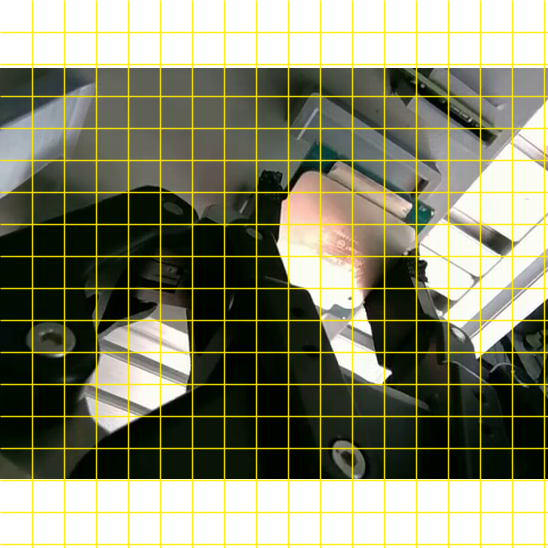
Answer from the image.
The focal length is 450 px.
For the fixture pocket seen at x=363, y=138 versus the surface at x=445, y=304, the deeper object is the surface at x=445, y=304.
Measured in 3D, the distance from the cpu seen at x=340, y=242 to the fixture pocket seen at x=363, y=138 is four centimetres.
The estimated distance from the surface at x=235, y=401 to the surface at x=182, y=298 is four centimetres.
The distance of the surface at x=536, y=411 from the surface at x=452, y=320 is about thirteen centimetres.
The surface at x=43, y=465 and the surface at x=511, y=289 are twenty-one centimetres apart.
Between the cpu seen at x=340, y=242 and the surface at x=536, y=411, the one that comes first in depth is the surface at x=536, y=411.
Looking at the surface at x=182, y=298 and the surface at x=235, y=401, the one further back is the surface at x=182, y=298.
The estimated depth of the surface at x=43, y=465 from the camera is six centimetres.
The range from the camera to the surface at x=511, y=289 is twenty-one centimetres.
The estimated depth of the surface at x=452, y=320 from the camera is twenty-two centimetres.
